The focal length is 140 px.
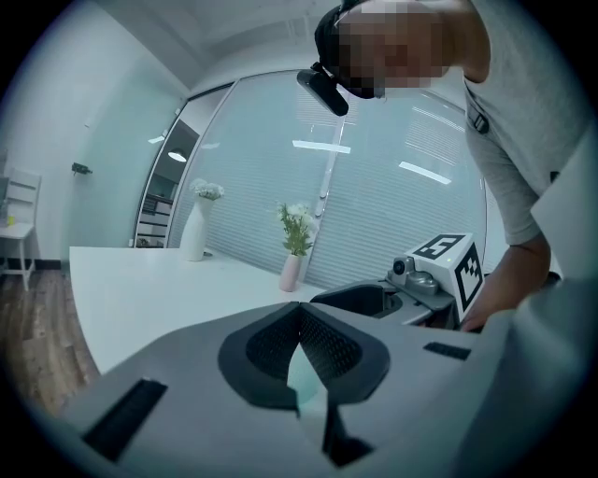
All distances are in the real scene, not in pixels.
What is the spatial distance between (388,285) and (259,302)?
30.7 cm

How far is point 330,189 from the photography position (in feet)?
2.267

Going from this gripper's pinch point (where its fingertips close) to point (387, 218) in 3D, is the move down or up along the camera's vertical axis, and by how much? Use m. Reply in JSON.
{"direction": "up", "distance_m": 0.143}

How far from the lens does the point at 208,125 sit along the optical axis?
93.9 centimetres

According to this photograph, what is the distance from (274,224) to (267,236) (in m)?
0.074

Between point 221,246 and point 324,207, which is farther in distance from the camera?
point 221,246

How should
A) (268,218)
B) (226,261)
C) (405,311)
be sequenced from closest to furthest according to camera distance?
(405,311) → (226,261) → (268,218)

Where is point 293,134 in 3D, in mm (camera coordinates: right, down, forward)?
(-30, -633, 759)

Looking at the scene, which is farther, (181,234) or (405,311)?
(181,234)

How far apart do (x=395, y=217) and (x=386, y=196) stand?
114mm

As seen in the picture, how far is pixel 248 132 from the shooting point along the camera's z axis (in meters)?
0.835

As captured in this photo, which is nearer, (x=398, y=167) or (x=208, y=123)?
(x=398, y=167)

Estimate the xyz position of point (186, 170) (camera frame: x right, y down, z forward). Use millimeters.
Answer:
(-943, -561, 933)

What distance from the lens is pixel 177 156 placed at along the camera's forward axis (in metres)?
1.701

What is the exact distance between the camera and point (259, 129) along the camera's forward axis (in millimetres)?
817

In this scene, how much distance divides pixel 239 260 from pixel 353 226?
0.641 metres

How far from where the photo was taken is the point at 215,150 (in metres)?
0.886

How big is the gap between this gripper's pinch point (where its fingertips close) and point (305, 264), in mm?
580

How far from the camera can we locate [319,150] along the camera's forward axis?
0.719m

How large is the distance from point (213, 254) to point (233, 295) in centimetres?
38.2

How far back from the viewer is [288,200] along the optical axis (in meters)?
0.733

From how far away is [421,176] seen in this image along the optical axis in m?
0.595

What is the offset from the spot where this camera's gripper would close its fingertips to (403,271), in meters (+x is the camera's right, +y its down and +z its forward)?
(0.115, -0.013, 0.031)

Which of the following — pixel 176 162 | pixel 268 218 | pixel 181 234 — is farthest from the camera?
pixel 176 162

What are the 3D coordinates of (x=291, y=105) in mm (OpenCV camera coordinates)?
(-54, -933, 785)

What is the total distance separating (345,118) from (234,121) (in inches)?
33.21

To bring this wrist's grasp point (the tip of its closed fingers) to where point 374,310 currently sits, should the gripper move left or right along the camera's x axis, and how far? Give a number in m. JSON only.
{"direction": "right", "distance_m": 0.093}
